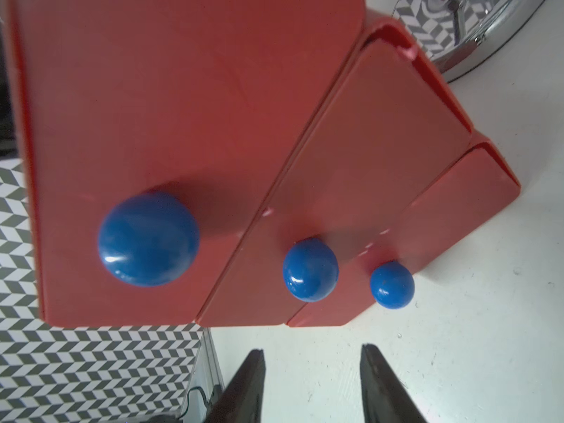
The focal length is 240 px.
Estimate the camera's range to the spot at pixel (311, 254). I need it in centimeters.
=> 12 cm from the camera.
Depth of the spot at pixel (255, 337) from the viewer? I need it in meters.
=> It's roughly 0.37 m from the lens.
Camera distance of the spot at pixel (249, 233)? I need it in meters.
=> Approximately 0.11 m.
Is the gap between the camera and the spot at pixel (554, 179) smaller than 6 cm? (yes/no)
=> no
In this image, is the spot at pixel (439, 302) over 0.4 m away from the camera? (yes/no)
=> no
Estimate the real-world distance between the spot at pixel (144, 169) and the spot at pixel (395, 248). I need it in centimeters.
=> About 14 cm apart.
